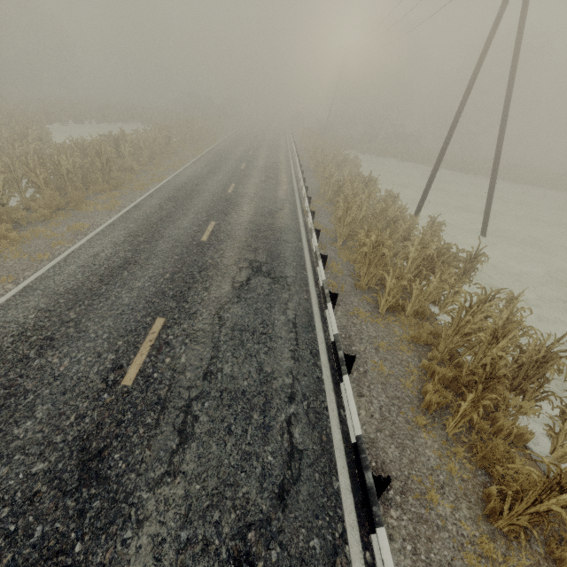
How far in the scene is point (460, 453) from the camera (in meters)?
4.81

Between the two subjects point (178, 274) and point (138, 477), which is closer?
point (138, 477)

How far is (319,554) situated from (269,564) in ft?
2.01

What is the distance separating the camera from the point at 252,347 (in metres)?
6.00

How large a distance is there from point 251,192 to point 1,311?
11.4 m

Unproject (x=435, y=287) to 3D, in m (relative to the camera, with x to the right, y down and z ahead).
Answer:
(4.31, 0.11, 8.05)

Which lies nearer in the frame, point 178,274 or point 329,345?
point 329,345

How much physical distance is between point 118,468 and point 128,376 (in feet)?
5.09

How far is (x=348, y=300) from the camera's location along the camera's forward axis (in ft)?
27.3

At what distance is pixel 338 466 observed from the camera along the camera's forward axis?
4.31 meters

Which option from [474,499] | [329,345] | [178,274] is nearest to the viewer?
[474,499]

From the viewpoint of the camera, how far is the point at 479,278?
11.9 meters

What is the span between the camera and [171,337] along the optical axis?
591 centimetres

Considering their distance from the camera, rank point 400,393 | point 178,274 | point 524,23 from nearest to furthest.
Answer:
point 400,393 < point 178,274 < point 524,23

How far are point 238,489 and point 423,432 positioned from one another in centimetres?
338

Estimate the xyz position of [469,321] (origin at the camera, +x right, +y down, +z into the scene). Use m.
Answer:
(4.14, 0.84, 6.29)

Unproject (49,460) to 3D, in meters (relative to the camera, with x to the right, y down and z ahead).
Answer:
(-3.15, 2.38, 3.81)

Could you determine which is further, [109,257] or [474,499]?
[109,257]

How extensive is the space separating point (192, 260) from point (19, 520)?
634 centimetres

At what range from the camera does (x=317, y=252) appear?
8523 millimetres

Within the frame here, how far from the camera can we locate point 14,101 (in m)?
34.3
